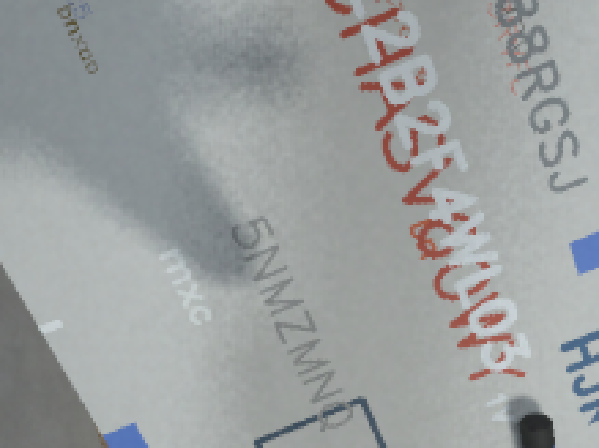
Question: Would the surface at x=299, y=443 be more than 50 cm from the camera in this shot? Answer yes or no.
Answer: no

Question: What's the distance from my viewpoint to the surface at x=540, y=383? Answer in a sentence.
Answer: The image puts the surface at x=540, y=383 at a depth of 19.4 cm.

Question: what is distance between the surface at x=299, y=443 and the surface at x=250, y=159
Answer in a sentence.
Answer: The straight-line distance between the surface at x=299, y=443 and the surface at x=250, y=159 is 8.8 cm.

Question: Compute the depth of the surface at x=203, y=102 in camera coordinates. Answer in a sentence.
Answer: The depth of the surface at x=203, y=102 is 18.0 cm.

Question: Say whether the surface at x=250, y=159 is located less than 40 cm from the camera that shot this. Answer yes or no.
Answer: yes

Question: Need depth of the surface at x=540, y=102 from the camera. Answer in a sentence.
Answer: Relative to the camera, the surface at x=540, y=102 sits at a depth of 18.1 cm.

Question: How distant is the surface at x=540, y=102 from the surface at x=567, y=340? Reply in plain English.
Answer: Straight-line distance, the surface at x=567, y=340 to the surface at x=540, y=102: 7.1 cm.

